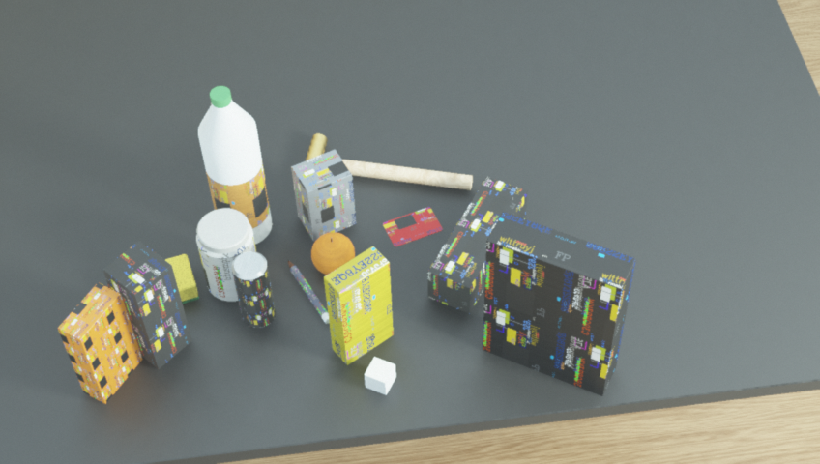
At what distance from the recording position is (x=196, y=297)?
2097mm

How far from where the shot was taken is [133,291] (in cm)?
187.1

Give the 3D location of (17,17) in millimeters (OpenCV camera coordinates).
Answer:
(-743, -406, 2516)

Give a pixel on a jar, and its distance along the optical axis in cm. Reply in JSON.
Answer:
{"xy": [222, 248], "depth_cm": 199.1}

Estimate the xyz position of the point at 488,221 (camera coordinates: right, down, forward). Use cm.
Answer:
(12.4, -1.6, 209.7)

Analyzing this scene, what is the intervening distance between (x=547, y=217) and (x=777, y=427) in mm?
1036

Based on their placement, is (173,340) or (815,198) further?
(815,198)

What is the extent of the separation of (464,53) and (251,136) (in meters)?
0.579

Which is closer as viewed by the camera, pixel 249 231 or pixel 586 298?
pixel 586 298

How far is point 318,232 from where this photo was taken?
7.072 ft

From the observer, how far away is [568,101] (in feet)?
7.707

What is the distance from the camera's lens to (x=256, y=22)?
249.3cm

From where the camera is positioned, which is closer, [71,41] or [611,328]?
[611,328]

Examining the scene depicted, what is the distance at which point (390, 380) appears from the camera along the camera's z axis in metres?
1.979

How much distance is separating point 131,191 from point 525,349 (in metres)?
0.737

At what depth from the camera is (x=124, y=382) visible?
2.009 m

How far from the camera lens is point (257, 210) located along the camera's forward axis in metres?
2.112

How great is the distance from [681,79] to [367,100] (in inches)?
22.11
